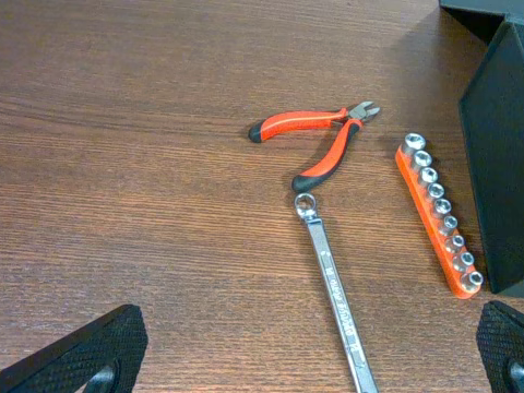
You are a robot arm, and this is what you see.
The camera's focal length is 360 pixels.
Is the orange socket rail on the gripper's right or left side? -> Measured against the claw, the orange socket rail lies right.
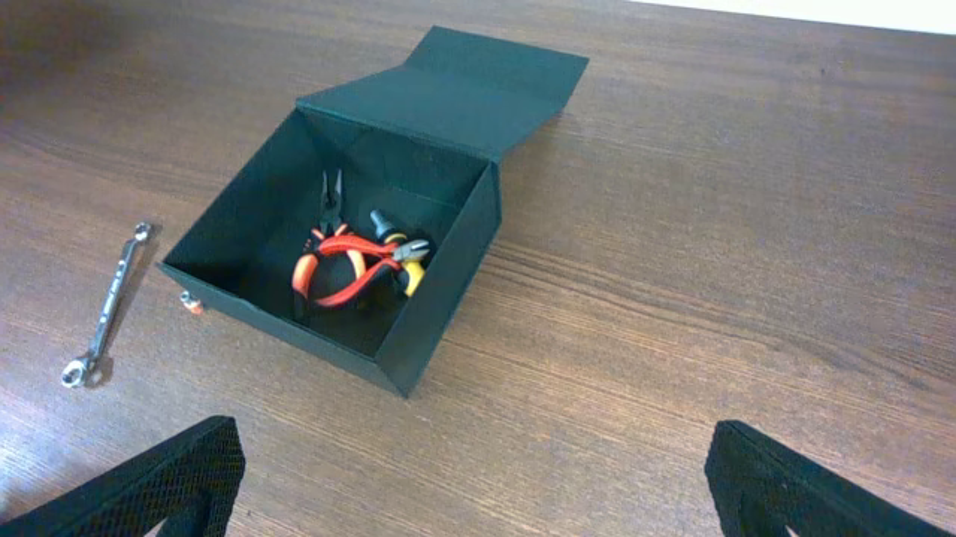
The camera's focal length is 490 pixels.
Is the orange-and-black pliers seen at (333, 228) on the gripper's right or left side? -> Measured against the claw, the orange-and-black pliers seen at (333, 228) lies left.
